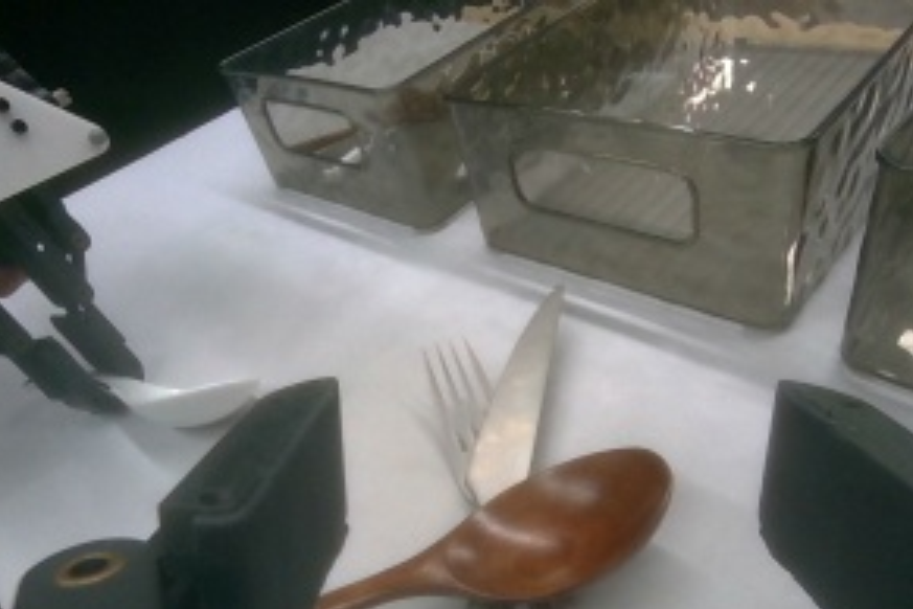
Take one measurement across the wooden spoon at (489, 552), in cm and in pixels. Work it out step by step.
Physical size ≈ 2.6 cm
Opposite edges: (471, 516), (513, 600)
Apparent size = √((513 − 471)² + (600 − 516)²) = 94 px
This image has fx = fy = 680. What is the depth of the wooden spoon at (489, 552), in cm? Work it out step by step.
Depth = focal length × physical size / apparent size = 680 × 2.6 / 94 = 18.8 cm
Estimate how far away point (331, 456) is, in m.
0.092
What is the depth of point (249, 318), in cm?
33.4
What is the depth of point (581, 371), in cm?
26.2
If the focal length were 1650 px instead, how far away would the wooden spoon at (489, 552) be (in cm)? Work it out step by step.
Depth = focal length × physical size / apparent size = 1650 × 2.6 / 94 = 45.6 cm
